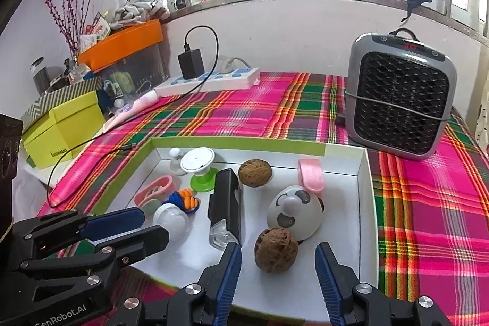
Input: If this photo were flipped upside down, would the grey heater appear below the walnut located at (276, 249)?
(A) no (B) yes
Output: B
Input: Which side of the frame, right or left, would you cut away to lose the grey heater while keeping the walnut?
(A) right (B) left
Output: A
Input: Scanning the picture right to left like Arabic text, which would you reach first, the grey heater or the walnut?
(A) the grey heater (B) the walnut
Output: A
